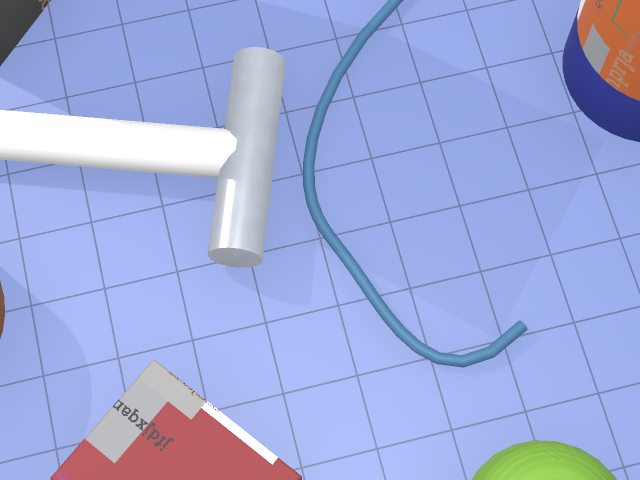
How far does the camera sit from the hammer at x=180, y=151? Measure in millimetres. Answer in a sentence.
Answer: The depth of the hammer at x=180, y=151 is 604 millimeters.
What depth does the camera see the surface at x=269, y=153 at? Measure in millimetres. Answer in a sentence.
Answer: From where the picture was taken, the surface at x=269, y=153 is about 608 millimeters away.
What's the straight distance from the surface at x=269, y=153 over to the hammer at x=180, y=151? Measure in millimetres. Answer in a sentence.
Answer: The hammer at x=180, y=151 lies at a distance from the surface at x=269, y=153 of about 44 millimeters.
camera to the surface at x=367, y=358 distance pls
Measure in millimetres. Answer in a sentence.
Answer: The surface at x=367, y=358 is at a depth of 591 millimeters.
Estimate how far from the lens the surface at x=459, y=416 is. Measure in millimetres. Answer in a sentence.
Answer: Measured from the camera, the surface at x=459, y=416 is 581 millimeters away.
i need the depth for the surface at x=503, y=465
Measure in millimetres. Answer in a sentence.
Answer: The surface at x=503, y=465 has a depth from the camera of 516 millimeters.
